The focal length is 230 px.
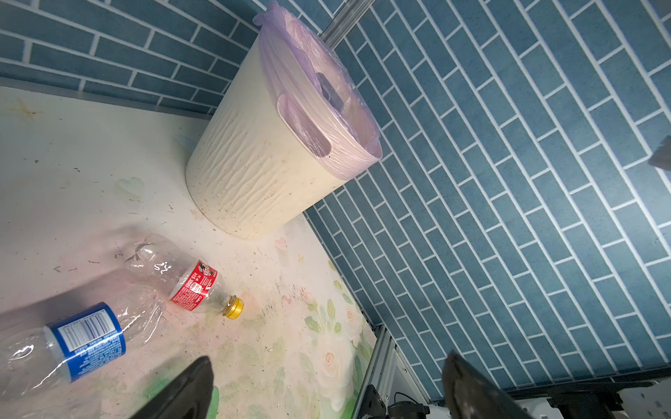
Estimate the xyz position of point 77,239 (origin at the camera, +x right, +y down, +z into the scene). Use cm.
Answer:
(-31.2, 1.1, 29.3)

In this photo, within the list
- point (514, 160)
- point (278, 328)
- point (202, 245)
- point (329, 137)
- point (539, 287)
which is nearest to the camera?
point (329, 137)

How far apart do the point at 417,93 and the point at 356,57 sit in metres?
0.186

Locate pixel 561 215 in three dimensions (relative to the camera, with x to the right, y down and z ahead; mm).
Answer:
(517, -29, 517)

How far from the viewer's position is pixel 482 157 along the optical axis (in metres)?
0.552

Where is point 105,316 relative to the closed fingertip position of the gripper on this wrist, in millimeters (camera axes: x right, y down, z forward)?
(-224, 32, 143)

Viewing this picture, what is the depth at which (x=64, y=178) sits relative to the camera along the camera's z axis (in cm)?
31.2

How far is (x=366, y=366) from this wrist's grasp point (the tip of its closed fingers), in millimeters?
596

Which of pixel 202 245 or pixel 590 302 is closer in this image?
pixel 202 245

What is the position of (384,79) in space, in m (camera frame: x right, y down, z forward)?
(0.148, -0.358, 0.600)

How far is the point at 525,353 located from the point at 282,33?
2.798ft

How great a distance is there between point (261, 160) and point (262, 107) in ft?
0.228

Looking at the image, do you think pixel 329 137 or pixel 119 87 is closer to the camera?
pixel 329 137

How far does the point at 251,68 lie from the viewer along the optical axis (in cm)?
32.3

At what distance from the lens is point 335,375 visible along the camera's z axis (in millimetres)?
514

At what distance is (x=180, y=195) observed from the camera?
42.8 centimetres

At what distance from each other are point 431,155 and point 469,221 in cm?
18.5

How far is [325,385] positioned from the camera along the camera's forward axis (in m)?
0.481

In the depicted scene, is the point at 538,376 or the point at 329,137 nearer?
the point at 329,137

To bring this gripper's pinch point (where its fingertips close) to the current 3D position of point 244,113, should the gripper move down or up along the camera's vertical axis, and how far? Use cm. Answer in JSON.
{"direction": "up", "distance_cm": 20.6}

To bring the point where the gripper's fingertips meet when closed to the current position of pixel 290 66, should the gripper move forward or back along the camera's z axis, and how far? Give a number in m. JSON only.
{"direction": "forward", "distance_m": 0.191}

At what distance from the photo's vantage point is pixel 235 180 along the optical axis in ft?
1.264

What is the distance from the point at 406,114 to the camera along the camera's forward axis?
599mm

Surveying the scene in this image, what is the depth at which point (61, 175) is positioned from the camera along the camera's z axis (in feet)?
1.018

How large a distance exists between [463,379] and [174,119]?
617 mm

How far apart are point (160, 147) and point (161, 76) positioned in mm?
136

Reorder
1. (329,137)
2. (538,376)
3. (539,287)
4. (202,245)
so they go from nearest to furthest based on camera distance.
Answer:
(329,137) → (202,245) → (539,287) → (538,376)
